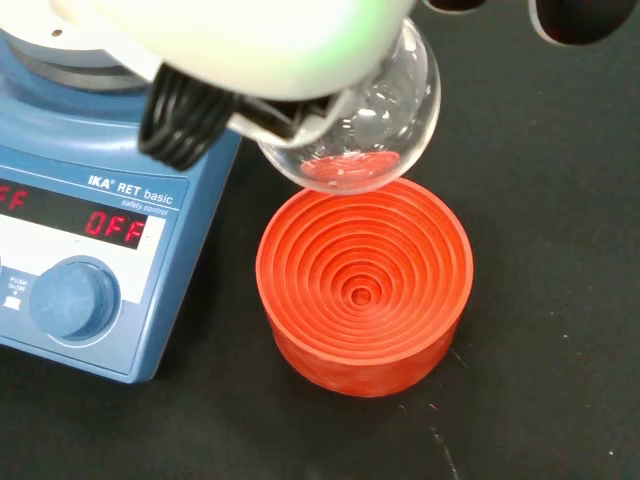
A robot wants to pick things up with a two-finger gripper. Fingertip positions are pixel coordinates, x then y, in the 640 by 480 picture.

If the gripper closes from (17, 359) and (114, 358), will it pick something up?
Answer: No

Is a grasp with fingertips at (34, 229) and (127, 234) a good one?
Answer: No

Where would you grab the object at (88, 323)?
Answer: [[26, 301], [123, 299]]

